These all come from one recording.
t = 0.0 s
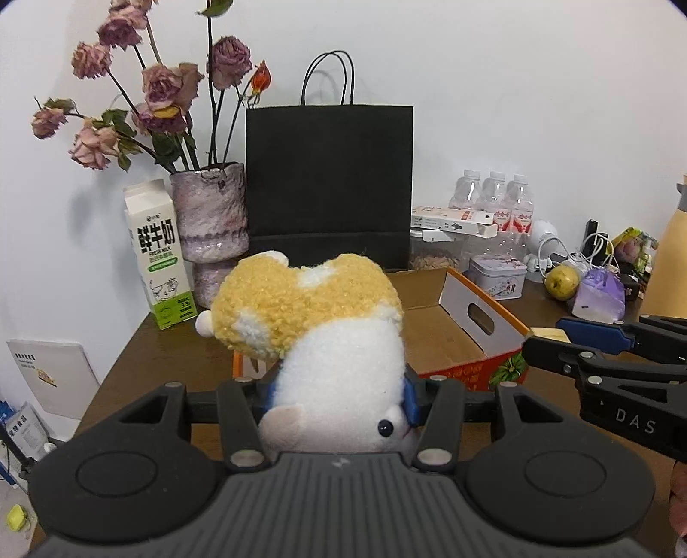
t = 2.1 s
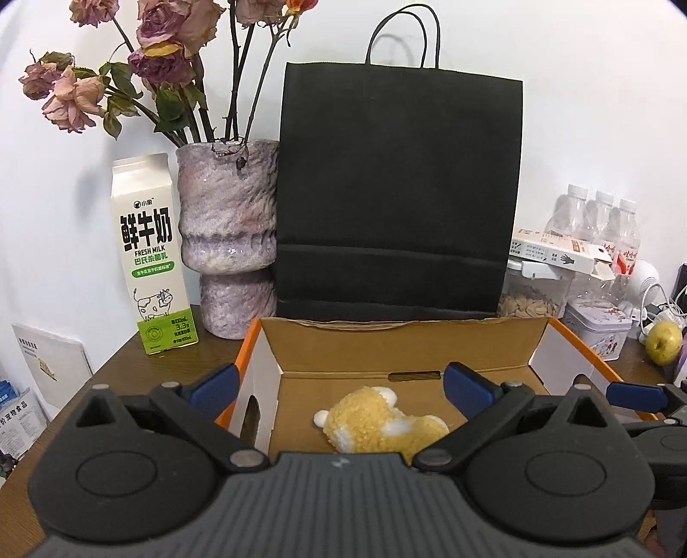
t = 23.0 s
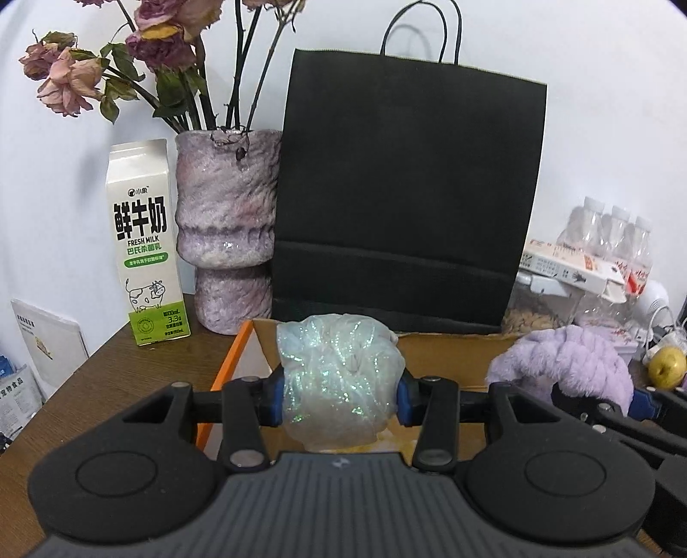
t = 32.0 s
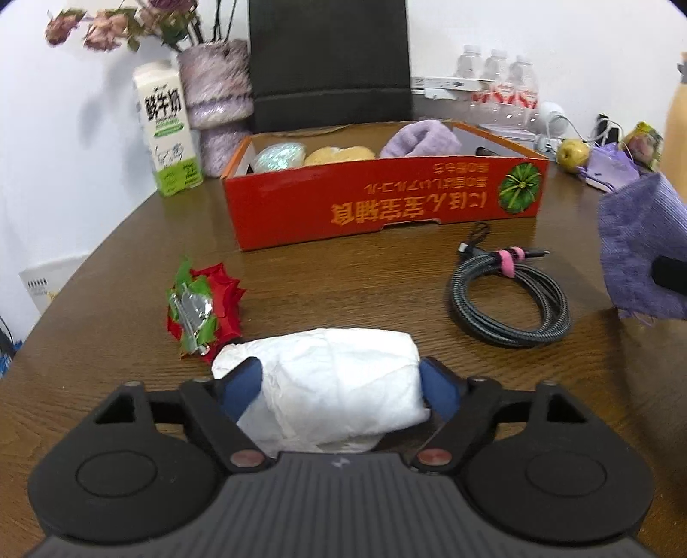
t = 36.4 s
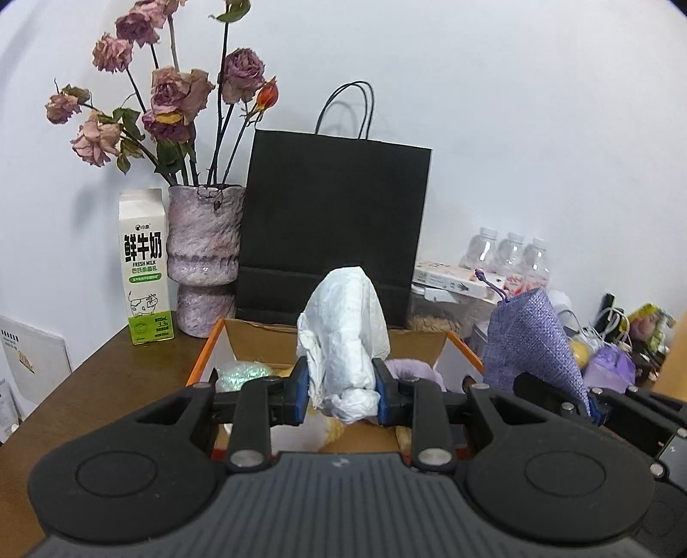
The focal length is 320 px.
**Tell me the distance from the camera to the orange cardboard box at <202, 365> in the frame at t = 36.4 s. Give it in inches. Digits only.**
11.9

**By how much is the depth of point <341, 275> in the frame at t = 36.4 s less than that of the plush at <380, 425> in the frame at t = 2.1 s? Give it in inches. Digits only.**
2.0

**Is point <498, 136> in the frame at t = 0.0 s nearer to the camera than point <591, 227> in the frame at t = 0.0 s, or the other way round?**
point <498, 136> in the frame at t = 0.0 s

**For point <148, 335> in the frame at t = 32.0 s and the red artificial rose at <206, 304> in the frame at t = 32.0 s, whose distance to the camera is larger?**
point <148, 335> in the frame at t = 32.0 s

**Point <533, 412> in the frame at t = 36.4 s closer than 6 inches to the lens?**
Yes.

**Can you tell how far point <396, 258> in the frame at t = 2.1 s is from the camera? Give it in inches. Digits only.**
13.3

